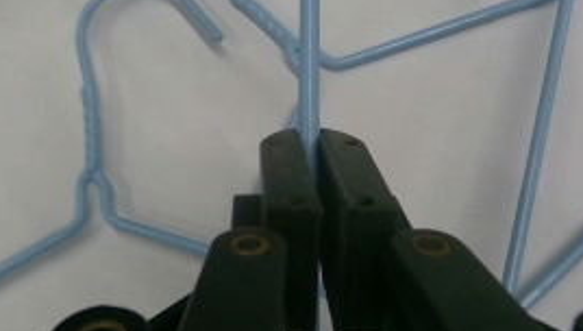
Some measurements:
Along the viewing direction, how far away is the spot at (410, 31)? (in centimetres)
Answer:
18.1 cm
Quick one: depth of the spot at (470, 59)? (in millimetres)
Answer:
176 mm
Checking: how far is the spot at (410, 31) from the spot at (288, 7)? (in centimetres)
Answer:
4.9 cm
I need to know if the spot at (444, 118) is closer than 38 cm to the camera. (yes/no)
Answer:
Yes
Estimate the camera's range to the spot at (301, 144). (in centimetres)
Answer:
10.6 cm
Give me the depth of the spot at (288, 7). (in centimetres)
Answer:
18.8 cm
